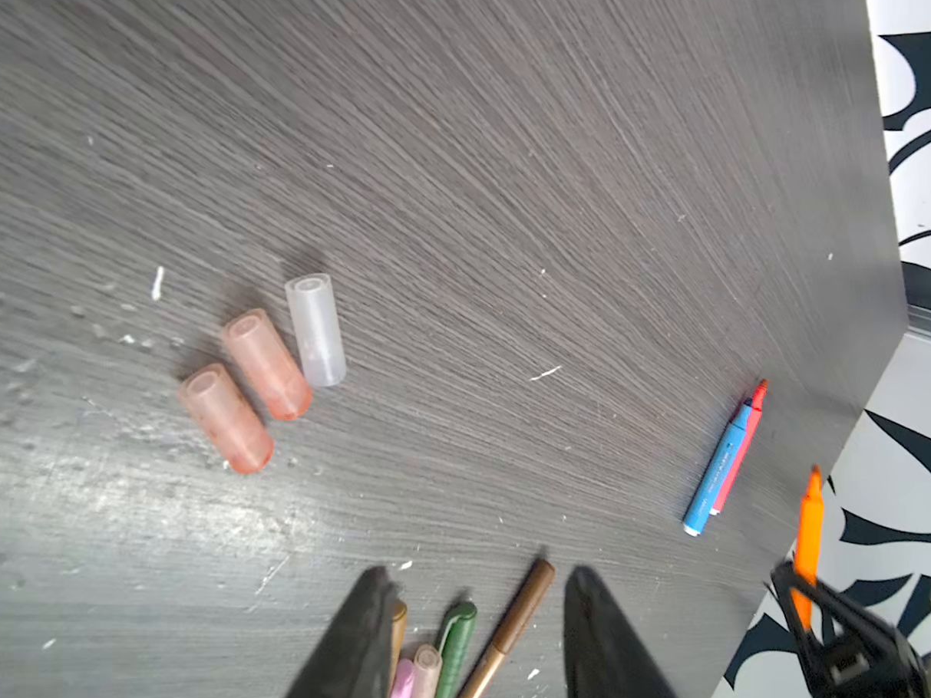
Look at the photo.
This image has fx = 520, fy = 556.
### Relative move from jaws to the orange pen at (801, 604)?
Right: 26.0 centimeters; down: 28.7 centimeters; forward: 19.9 centimeters.

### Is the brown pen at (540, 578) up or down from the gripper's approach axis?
Down.

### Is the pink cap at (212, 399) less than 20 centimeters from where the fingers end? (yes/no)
Yes.

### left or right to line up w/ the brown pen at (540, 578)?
Right.

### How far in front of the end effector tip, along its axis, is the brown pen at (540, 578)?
15.6 centimeters.

